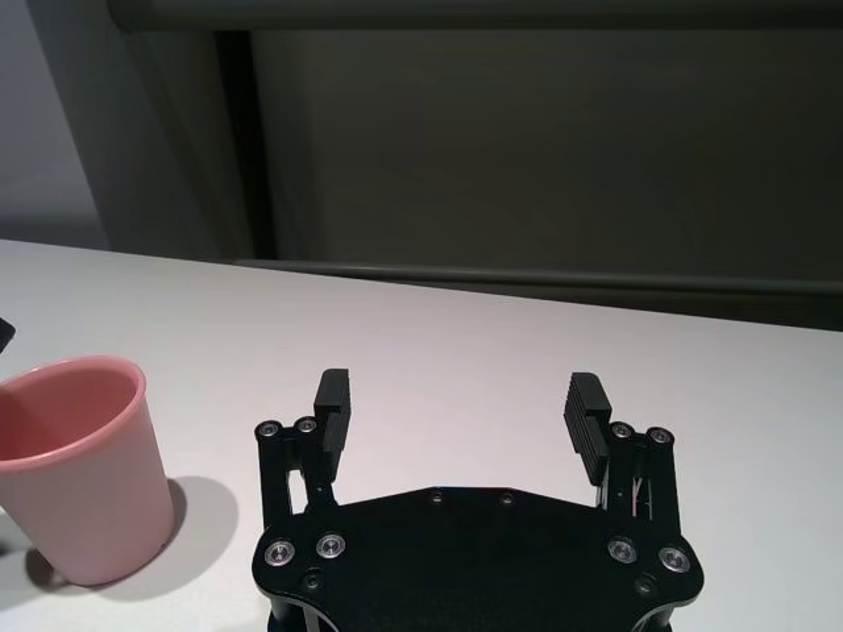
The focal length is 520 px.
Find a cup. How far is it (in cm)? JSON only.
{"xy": [79, 475], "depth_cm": 19.3}
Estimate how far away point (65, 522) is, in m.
0.200
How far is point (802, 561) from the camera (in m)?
0.235
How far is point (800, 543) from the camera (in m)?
0.243
